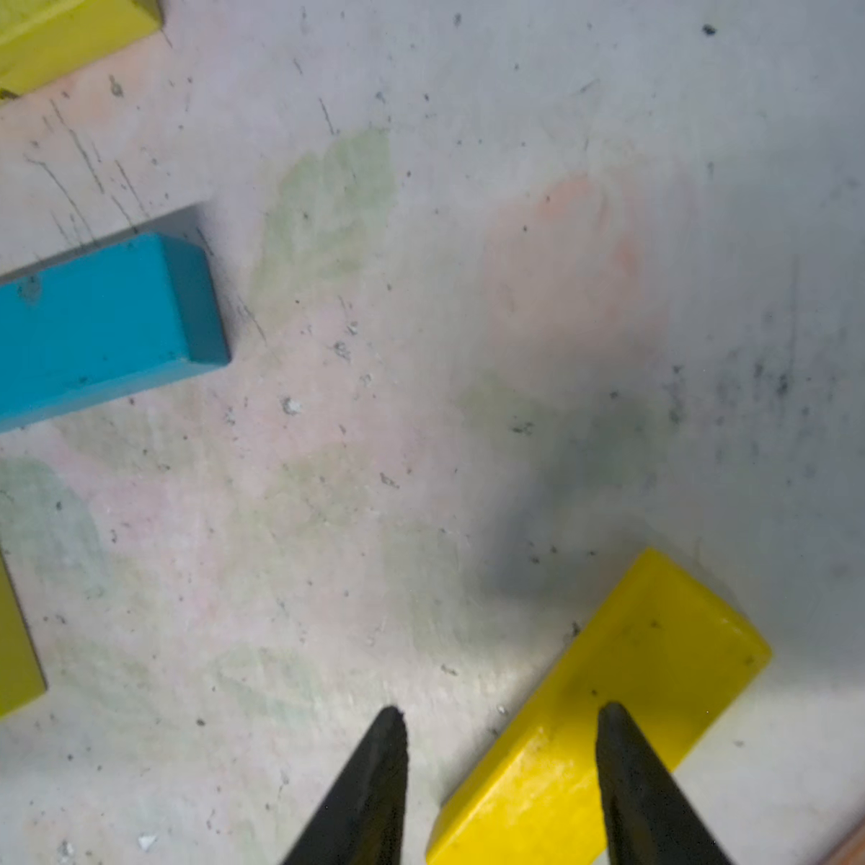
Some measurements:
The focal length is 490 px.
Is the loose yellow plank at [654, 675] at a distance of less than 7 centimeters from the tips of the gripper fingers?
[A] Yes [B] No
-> [A] Yes
